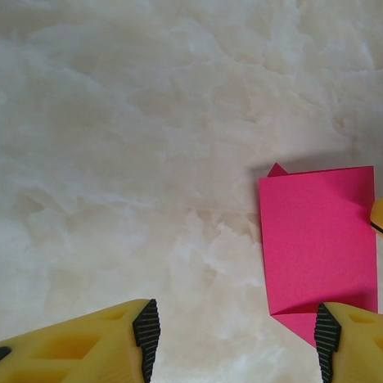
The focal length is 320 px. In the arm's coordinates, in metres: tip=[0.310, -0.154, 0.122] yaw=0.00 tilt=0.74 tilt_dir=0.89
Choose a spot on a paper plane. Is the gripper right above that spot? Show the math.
Paper plane: pixel (318, 237)
Spot straight below the gripper: (145, 272)
Gap right in the picture ~ 0.119 m
Gap up in the picture ~ 0.020 m
Picture right, in the arm's axes = (cos(yaw), sin(yaw)) = (cos(0.00), sin(0.00)) = (1.000, 0.000)
Picture up, in the arm's axes = (-sin(yaw), cos(yaw)) = (0.000, 1.000)
Move = gap right * picture right + gap up * picture up = 0.119 * (1.000, 0.000) + 0.020 * (0.000, 1.000) = (0.119, 0.020) m
Goal = tip + move = (0.310, -0.154) + (0.119, 0.020) = (0.429, -0.134) m
Length of the move = sqrt(0.119**2 + 0.020**2) = 0.121 m
Lined up (within 0.02 m)? 0.121 >= 0.02, so no
